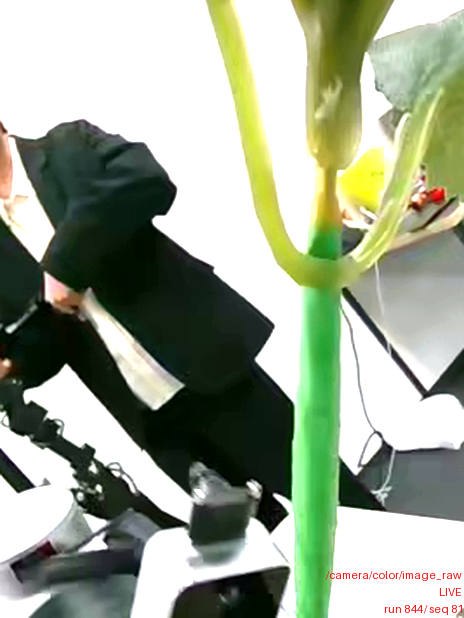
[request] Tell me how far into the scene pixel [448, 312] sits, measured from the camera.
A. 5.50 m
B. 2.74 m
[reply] B
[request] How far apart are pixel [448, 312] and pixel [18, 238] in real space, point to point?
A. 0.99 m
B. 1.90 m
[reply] B
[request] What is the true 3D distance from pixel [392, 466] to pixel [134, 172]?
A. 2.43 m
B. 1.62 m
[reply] B
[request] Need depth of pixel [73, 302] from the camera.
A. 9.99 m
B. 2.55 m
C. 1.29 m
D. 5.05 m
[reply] C
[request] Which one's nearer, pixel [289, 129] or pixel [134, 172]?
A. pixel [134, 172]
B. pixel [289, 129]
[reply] A
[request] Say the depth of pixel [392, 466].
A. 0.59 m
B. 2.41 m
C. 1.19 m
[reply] B
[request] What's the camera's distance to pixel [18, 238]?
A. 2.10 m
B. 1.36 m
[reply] B
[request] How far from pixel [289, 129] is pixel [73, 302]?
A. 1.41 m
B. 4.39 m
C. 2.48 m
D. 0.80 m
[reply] A
